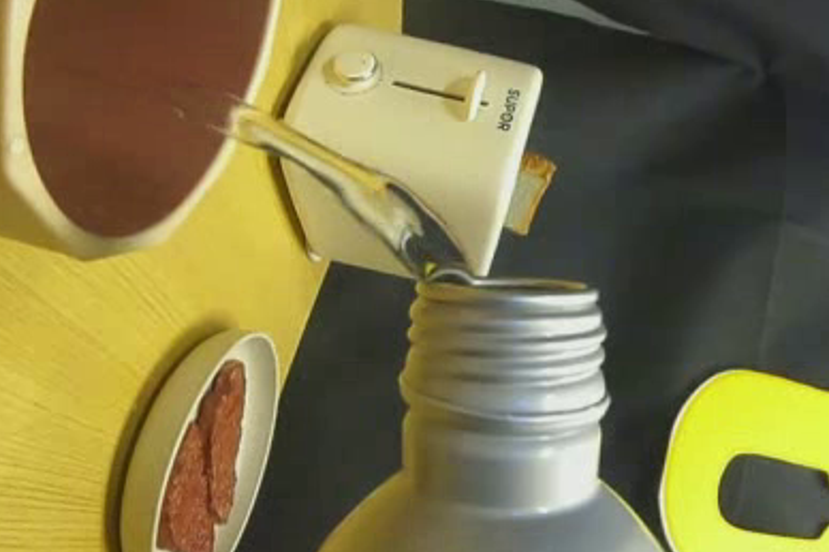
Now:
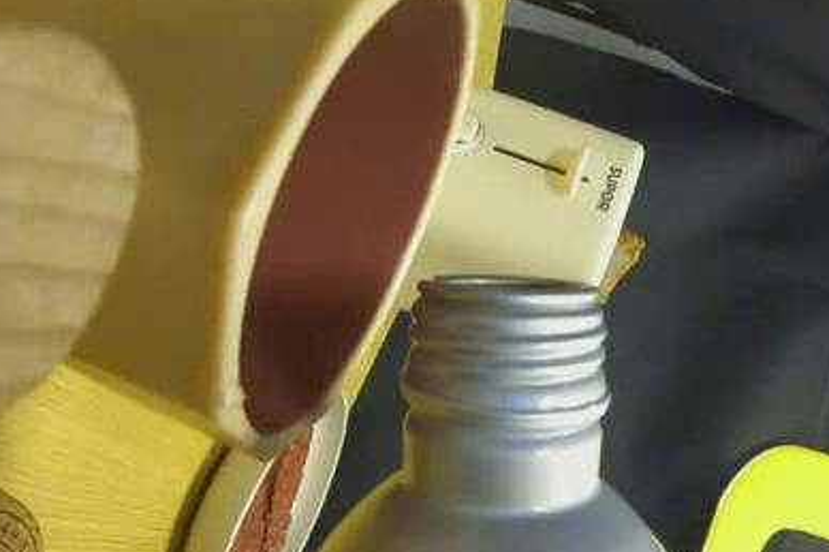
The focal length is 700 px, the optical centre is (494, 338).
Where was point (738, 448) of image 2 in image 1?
[684, 374]
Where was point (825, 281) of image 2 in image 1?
[754, 206]
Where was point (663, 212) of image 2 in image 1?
[581, 145]
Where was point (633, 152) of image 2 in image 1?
[530, 75]
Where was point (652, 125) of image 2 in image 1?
[565, 65]
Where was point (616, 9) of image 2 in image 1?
out of view
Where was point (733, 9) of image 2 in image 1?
out of view
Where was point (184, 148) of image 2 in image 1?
out of view
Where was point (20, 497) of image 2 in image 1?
out of view
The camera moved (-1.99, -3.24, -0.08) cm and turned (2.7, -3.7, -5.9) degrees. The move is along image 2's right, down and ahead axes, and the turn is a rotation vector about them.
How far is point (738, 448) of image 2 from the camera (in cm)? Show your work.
Match in image 1: (684, 374)
Lens distortion: too large to triangulate
Estimated depth ≈ 73.3 cm
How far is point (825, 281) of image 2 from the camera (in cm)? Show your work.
Match in image 1: (754, 206)
Lens distortion: too large to triangulate
Estimated depth ≈ 82.3 cm
